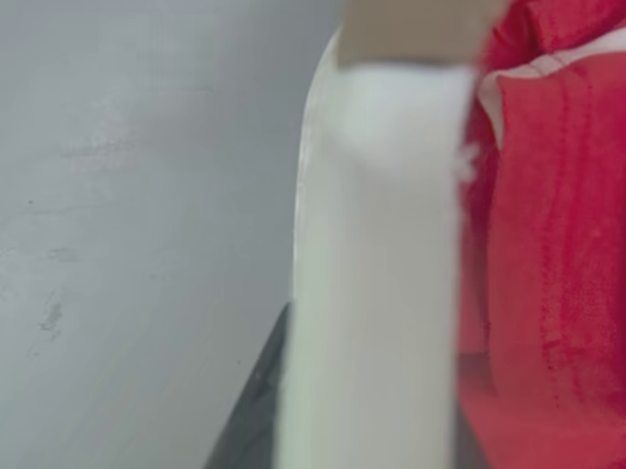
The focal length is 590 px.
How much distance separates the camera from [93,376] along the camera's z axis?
1.253ft

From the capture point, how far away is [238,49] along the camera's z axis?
1.138ft

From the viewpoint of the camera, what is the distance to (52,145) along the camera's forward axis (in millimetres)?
349

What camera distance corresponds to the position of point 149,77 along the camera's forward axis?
348 mm

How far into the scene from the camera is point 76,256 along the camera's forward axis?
36.2 centimetres

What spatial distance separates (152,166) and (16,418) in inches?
7.32

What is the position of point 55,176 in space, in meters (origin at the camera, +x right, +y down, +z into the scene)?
(-0.147, -0.033, 0.352)

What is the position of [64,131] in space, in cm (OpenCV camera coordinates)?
(-14.0, -5.8, 34.8)

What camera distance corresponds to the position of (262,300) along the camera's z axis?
382 mm

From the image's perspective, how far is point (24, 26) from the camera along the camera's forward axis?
339mm

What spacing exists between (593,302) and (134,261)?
0.288m

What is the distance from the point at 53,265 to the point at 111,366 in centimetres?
7.4

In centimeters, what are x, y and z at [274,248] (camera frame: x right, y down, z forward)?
(-2.4, 0.9, 37.4)

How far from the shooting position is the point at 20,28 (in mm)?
339

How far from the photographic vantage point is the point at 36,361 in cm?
37.4

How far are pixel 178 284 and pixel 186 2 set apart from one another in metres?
0.165
